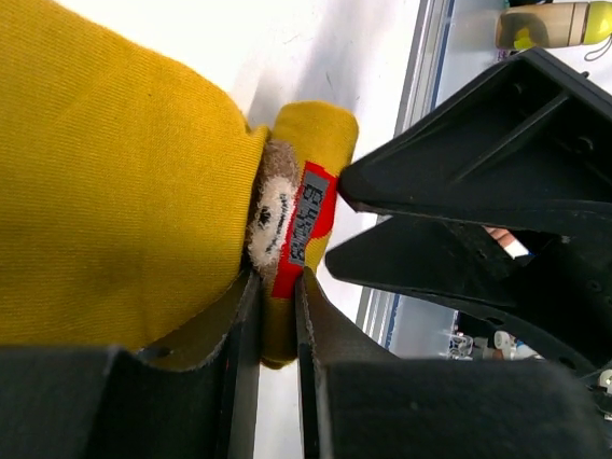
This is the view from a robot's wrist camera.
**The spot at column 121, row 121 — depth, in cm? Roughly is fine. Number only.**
10

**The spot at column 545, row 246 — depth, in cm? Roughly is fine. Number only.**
18

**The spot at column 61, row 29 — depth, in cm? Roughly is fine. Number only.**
8

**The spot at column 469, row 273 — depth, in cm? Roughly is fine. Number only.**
19

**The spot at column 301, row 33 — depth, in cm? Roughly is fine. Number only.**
18

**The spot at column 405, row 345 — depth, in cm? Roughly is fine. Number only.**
44

